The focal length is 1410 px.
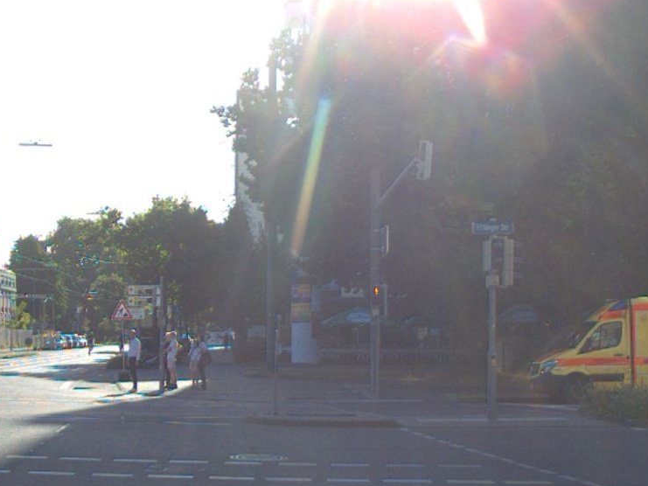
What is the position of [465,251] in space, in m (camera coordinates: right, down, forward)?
(4.38, 0.25, 43.93)

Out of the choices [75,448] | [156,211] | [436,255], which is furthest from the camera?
[156,211]

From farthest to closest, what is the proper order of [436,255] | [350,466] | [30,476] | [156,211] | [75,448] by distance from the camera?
[156,211] > [436,255] > [75,448] > [350,466] > [30,476]

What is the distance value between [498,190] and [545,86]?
135 inches

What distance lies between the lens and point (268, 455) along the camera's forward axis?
744 inches

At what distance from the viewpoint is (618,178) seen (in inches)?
1699

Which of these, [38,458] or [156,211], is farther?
[156,211]

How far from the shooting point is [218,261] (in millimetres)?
75638

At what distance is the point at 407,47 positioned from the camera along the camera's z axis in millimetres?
46333

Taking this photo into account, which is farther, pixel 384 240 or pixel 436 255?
pixel 436 255

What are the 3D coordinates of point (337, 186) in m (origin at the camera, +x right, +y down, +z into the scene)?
(0.42, -1.73, 46.23)

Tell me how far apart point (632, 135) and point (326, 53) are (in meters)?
11.8

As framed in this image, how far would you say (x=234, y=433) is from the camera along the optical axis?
2233cm

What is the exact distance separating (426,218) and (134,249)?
3434 cm

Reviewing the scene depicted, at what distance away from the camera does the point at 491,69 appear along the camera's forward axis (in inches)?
1750

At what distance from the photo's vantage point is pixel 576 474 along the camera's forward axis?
1691cm

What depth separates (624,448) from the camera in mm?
20278

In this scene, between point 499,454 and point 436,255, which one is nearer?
point 499,454

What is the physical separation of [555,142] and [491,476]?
28367mm

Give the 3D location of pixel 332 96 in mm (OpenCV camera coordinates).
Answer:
(327, -5460, 55850)

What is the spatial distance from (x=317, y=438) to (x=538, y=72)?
77.7 feet

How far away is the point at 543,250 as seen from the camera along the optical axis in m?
44.7

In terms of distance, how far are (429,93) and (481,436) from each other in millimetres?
27586
